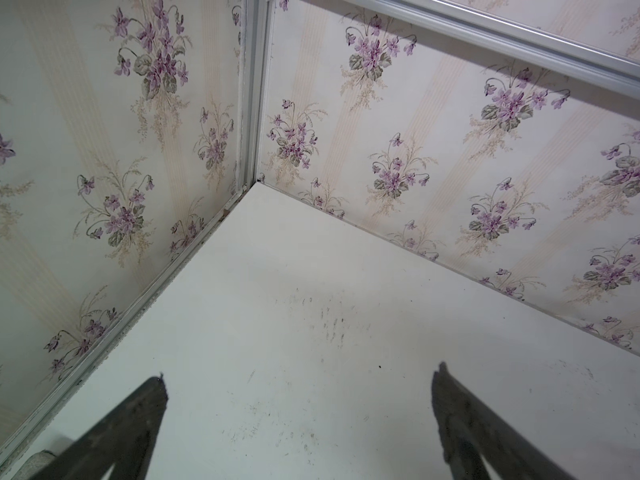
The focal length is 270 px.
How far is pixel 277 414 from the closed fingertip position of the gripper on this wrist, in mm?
318

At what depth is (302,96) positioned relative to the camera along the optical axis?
0.516 metres

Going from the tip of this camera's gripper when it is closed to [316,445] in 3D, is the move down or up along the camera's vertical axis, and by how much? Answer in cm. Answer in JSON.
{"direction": "down", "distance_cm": 19.9}

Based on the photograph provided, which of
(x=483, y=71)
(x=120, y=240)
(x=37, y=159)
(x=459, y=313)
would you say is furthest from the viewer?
(x=459, y=313)

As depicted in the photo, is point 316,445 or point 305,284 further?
point 305,284

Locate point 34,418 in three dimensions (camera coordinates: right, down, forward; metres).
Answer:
(-0.368, 0.216, 0.321)

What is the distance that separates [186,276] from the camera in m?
0.444

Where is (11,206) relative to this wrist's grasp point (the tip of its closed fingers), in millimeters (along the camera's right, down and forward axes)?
(-275, -78, 128)

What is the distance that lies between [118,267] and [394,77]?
52.2cm

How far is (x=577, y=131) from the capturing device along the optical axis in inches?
17.47

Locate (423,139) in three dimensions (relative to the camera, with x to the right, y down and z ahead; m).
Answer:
(0.187, -0.173, 0.510)

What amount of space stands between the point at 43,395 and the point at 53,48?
0.395m

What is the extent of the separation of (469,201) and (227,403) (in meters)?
0.538

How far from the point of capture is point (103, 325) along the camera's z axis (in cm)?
39.4

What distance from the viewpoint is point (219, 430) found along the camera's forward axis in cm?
33.2

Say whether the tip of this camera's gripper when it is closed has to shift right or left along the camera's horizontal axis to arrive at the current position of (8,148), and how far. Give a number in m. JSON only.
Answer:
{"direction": "left", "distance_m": 0.255}

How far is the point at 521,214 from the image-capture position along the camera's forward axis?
1.779 ft

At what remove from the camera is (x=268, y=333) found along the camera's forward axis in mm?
424

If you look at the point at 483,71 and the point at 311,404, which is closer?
the point at 311,404

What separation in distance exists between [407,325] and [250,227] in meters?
0.348

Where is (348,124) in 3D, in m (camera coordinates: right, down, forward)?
(0.052, -0.210, 0.527)

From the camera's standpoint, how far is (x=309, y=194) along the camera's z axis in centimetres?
65.0

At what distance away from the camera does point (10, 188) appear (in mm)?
218

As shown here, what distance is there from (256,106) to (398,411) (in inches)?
21.67

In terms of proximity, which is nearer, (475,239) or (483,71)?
(483,71)

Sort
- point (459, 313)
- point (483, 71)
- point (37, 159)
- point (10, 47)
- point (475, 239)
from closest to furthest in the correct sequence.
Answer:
point (10, 47) < point (37, 159) < point (483, 71) < point (459, 313) < point (475, 239)

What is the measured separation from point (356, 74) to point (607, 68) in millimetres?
328
